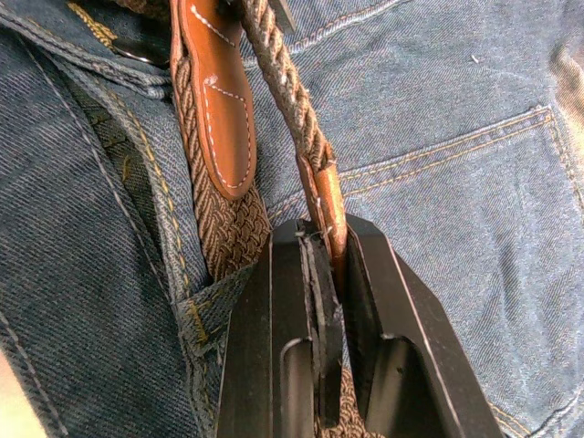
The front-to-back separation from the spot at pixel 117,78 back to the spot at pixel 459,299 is 7.2 cm.
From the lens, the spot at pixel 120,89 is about 10.2 cm away.
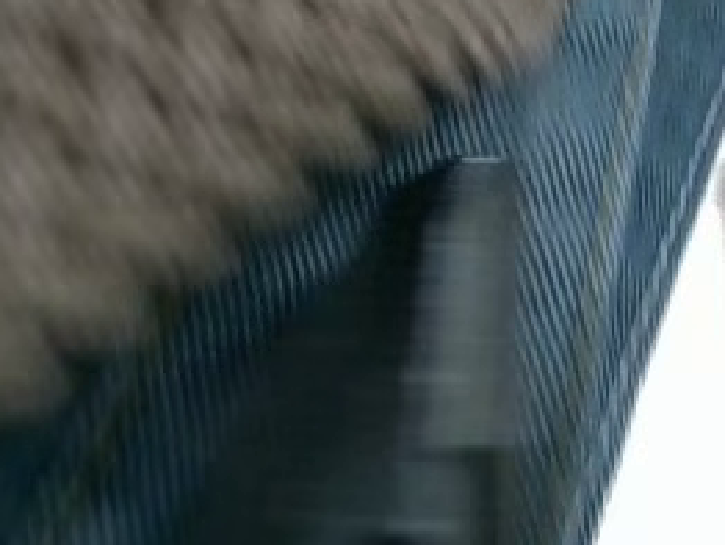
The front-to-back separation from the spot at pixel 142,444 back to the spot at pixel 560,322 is 2.1 cm.
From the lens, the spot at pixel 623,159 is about 12.5 cm away.
